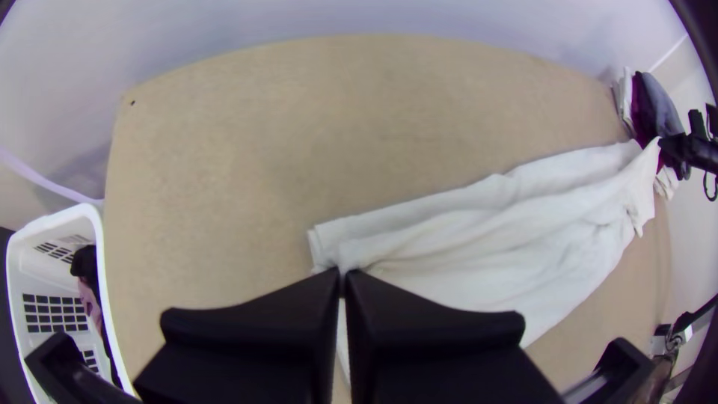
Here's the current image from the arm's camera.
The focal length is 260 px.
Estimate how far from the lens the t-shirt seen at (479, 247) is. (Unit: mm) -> Its depth is about 182 mm.
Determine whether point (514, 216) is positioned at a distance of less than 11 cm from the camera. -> No.
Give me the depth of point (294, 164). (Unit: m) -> 0.201 m from the camera.
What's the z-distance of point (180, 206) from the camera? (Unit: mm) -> Roughly 186 mm from the viewpoint.
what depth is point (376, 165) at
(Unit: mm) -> 206 mm, roughly.
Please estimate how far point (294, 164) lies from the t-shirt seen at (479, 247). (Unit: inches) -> I'd say 6.4 in.
